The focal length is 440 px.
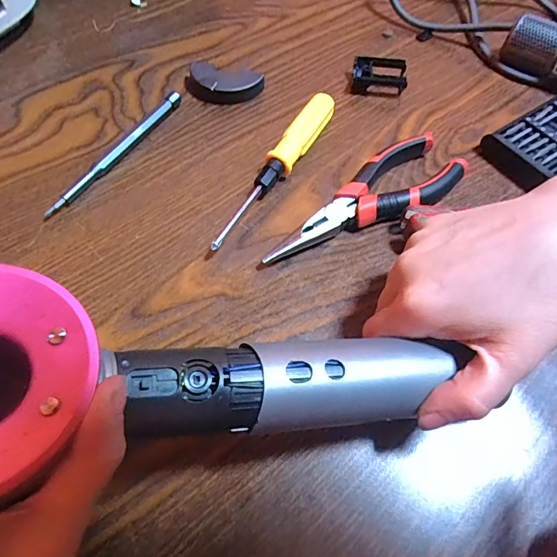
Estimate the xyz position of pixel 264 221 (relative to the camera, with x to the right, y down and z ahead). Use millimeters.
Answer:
(-10, -38, 296)

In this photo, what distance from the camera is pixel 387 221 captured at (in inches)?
11.72

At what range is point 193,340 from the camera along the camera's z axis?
9.86 inches

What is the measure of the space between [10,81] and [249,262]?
10.12 inches

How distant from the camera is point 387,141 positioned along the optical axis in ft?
1.12

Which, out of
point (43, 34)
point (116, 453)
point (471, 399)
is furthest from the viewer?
point (43, 34)

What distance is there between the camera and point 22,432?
132 millimetres

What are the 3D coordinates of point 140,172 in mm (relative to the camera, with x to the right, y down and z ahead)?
(-98, -75, 312)

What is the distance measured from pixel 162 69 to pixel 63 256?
0.626 feet

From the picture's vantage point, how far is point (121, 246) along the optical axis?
0.28m

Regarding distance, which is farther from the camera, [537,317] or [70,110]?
[70,110]

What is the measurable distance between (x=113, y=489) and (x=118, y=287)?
111 millimetres

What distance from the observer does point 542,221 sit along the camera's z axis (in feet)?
0.63

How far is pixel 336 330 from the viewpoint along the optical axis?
258 mm

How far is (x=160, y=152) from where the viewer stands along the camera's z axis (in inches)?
12.66

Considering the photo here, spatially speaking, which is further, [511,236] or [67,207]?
[67,207]

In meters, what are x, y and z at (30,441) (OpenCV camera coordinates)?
(-0.073, 0.048, 0.130)

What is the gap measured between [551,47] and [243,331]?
1.115 feet

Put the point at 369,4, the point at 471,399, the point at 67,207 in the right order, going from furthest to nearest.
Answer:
the point at 369,4, the point at 67,207, the point at 471,399

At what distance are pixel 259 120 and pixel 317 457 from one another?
248mm

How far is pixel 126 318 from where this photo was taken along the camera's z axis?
0.839ft

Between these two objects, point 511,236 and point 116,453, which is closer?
point 116,453

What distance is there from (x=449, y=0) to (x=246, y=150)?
0.28 metres
